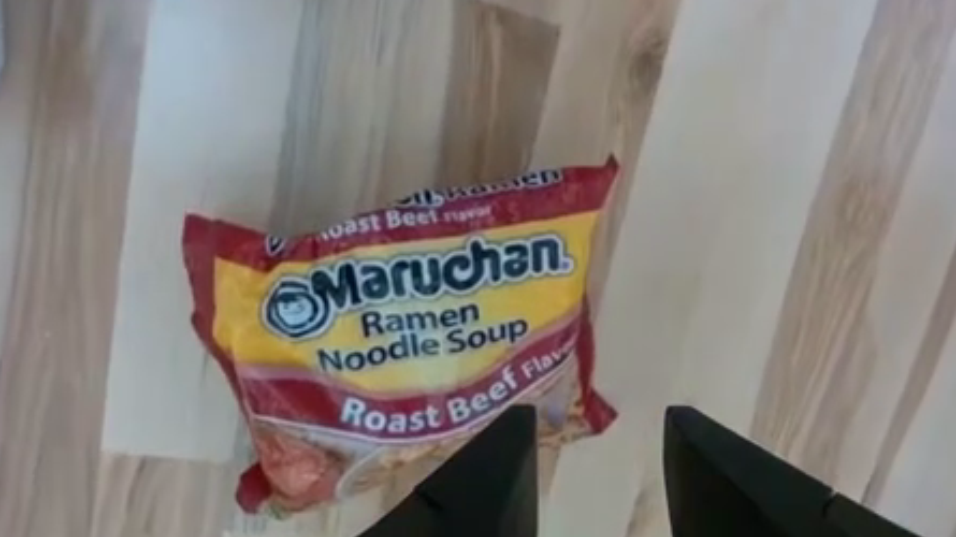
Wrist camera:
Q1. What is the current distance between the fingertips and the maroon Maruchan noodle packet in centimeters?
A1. 12.2 cm

